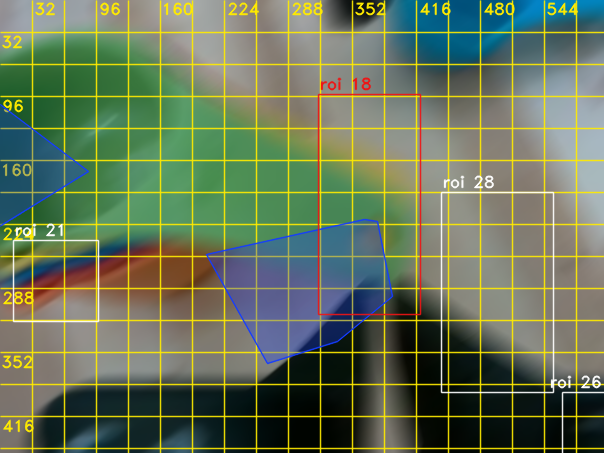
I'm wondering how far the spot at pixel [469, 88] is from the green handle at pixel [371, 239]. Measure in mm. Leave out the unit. 123
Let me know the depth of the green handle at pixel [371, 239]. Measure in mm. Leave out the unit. 123
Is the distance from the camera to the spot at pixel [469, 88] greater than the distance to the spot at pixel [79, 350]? Yes.
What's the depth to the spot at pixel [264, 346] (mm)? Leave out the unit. 162
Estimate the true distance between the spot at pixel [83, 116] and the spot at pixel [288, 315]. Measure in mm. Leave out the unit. 101
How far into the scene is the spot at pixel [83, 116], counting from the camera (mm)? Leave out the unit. 142
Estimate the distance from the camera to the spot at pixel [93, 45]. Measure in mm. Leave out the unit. 131
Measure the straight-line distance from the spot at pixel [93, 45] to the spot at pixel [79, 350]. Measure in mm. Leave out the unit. 113
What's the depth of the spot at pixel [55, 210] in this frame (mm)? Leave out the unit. 134
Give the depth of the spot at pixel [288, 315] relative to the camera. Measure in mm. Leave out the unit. 165
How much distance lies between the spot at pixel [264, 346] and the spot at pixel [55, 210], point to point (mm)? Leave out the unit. 86
